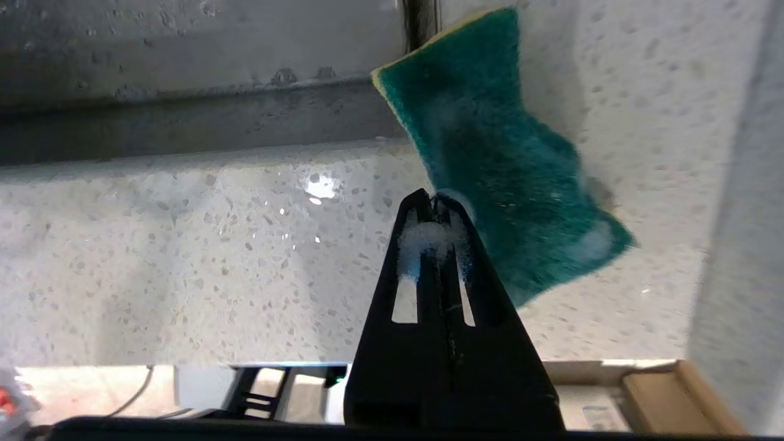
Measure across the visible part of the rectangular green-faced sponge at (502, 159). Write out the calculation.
Physical span ≈ 4.4 cm
Edge pixels: (439, 193), (556, 132)
Span in pixels = √((556 − 439)² + (193 − 132)²) = 132 px
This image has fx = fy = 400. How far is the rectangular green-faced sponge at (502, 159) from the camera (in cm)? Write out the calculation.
Depth = focal length × physical span ÷ span in pixels = 400 × 4.4 ÷ 132 = 13.3 cm
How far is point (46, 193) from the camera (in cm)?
16.4
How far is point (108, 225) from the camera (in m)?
0.166
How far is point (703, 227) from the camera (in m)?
0.143
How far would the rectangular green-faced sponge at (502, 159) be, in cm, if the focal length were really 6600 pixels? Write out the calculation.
Depth = focal length × physical span ÷ span in pixels = 6600 × 4.4 ÷ 132 = 220.0 cm
